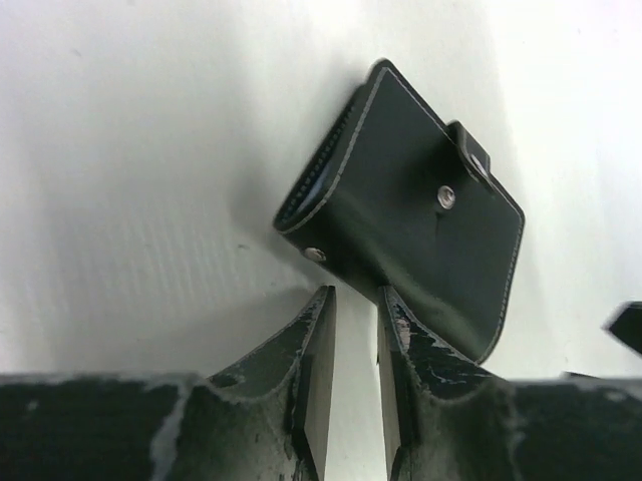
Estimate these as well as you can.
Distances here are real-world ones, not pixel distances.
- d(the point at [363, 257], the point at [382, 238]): 0.9 cm
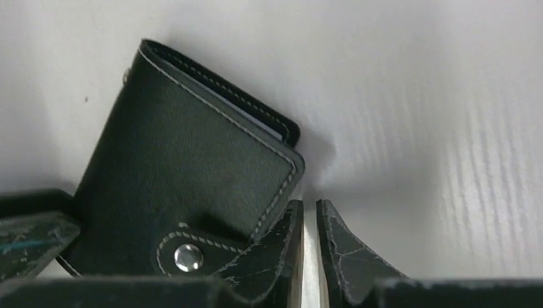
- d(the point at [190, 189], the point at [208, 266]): 2.9 cm
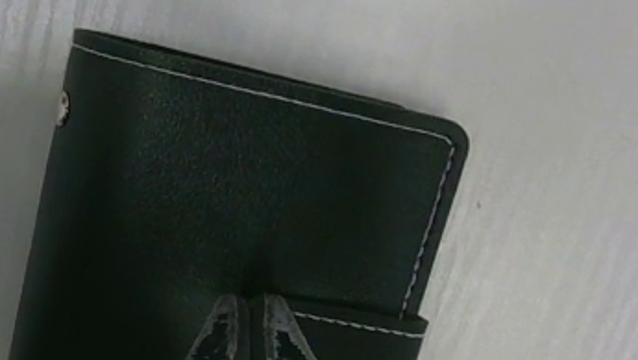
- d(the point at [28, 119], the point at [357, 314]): 8.0 cm
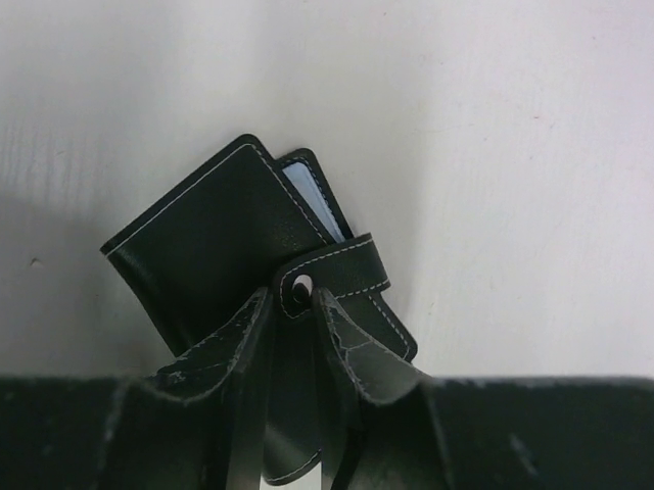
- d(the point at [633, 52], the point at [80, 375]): 27.5 cm
